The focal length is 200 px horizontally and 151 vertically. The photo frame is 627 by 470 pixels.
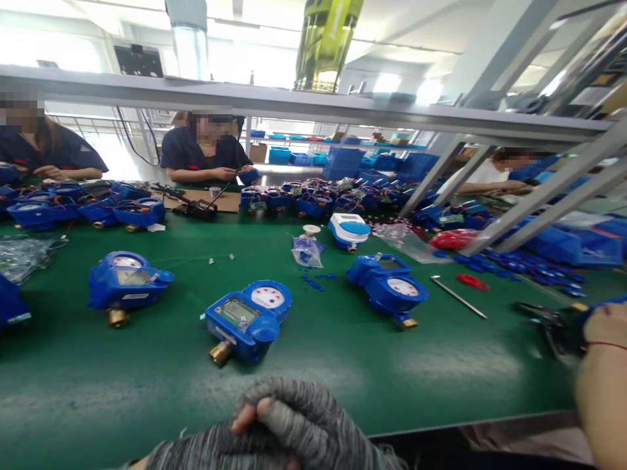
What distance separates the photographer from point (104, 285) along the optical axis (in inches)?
10.60

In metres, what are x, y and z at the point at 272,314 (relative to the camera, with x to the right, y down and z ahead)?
(-0.062, 0.156, 0.297)

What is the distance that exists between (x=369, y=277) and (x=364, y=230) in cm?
24.4

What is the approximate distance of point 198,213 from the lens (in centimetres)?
72.2

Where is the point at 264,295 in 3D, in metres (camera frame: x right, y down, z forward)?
(-0.088, 0.143, 0.356)

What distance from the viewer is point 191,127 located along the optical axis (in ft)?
2.848

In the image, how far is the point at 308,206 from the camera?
842 millimetres

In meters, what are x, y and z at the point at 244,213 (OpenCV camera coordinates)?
(-0.277, -0.118, 0.780)

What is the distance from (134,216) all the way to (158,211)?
0.238ft

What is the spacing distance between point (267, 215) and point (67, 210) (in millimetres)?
660

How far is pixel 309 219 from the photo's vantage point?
848 millimetres

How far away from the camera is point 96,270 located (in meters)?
0.300

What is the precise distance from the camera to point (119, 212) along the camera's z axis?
49.8cm

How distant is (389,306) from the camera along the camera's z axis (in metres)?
0.462

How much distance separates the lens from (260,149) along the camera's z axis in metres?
4.433

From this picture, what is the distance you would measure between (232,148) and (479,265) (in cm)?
133.1

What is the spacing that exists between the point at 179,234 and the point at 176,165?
0.693 metres
